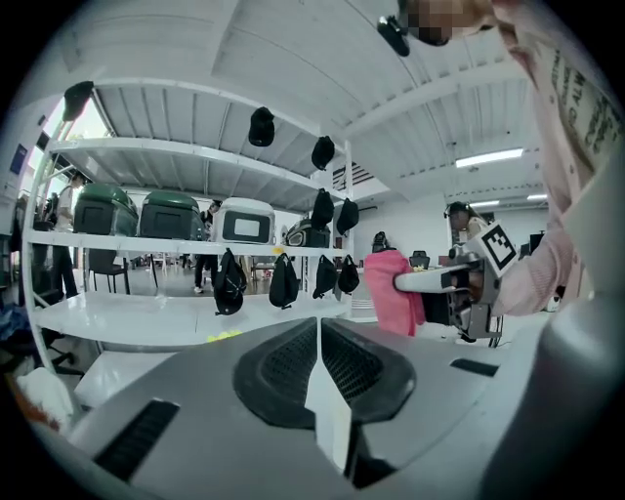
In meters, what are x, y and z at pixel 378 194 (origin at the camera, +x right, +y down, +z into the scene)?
(1.792, -1.535, 3.931)

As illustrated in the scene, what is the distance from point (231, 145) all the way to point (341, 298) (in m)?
1.600

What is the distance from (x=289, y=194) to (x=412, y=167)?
3.083 meters

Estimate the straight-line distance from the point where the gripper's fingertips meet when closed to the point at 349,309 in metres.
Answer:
1.090

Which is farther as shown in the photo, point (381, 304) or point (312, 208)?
point (312, 208)

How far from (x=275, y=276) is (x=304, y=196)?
0.684m

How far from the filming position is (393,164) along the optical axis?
104.58 inches

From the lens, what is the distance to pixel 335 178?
14.704ft

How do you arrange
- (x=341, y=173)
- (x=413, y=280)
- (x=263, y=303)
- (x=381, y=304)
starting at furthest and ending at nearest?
(x=341, y=173) → (x=263, y=303) → (x=381, y=304) → (x=413, y=280)

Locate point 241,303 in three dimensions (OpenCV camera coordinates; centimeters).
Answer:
(-32.8, 24.4, 59.0)

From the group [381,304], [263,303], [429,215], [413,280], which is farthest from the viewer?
[429,215]

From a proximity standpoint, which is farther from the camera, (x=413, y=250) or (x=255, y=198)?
(x=413, y=250)

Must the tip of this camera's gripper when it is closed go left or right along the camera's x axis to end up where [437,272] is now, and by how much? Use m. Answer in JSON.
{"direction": "right", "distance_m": 0.151}

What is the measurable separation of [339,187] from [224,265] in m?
4.394

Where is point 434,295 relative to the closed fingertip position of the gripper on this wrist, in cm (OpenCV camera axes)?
(17.4, 2.0, 7.6)

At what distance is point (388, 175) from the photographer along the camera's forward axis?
2913mm

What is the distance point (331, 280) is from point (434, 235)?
13.604 feet

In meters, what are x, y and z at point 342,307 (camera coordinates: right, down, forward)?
(0.198, 0.447, 1.063)

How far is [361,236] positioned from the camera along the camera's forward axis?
4853 mm

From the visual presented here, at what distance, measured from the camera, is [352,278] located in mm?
1019

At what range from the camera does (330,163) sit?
1355 mm

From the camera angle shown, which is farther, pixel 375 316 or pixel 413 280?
pixel 375 316

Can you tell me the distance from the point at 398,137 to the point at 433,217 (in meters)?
2.674

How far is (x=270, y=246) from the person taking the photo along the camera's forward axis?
0.700 m

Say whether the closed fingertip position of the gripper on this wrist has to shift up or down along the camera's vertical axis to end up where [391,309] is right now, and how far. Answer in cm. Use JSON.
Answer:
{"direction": "down", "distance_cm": 4.0}

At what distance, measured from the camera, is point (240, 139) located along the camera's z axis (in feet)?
3.033

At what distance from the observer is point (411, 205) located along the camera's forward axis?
388.9 centimetres
